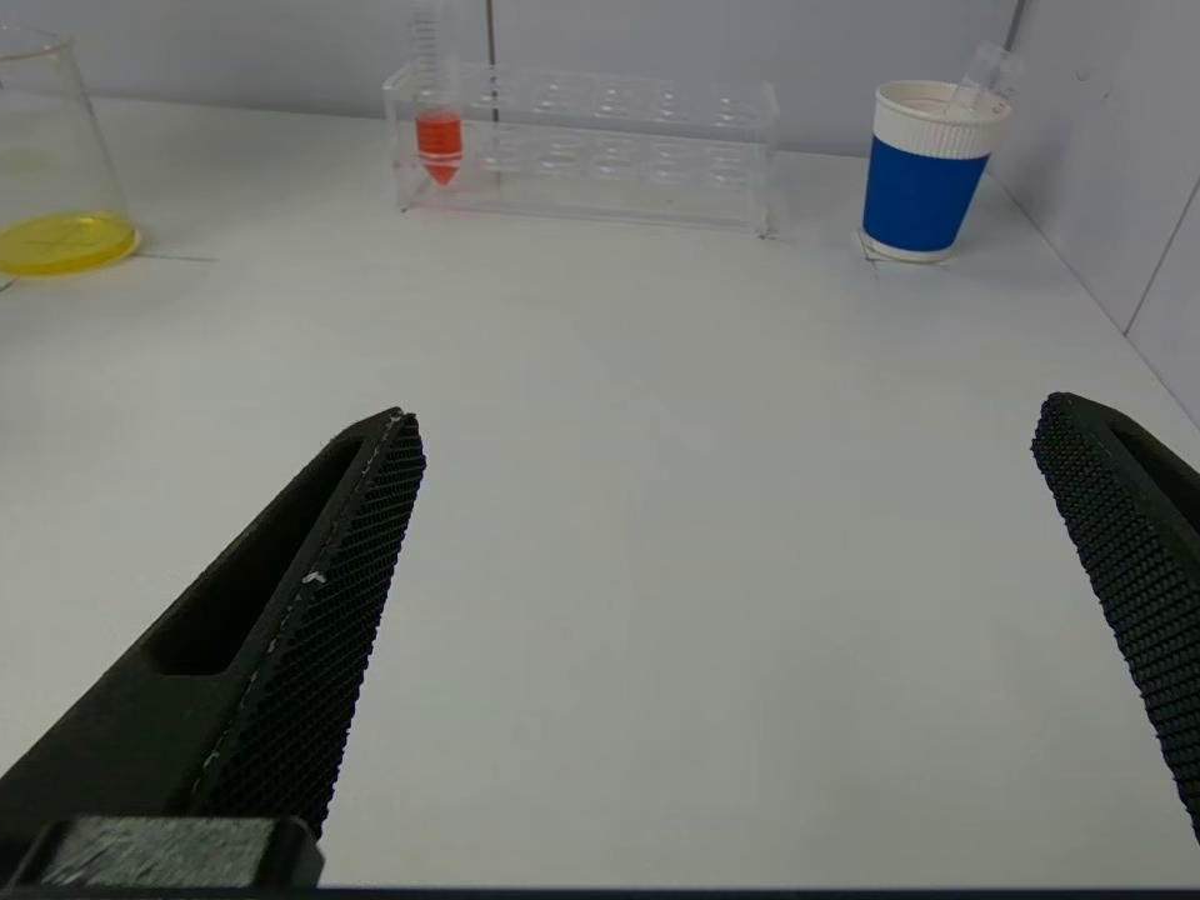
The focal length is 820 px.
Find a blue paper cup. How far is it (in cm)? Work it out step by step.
Pixel: (929, 145)
Edges: (926, 262), (945, 83)
Size in the image = sqrt((945 - 926)^2 + (262 - 83)^2) = 180 px
Physical size: about 11.0 cm
Depth = focal length * physical size / size in the image = 820 * 11.0 / 180 = 50.1 cm
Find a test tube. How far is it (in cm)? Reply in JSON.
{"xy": [440, 135], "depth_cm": 50.1}
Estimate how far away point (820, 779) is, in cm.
23.2
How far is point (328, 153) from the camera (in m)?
0.585
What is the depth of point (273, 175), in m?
0.549
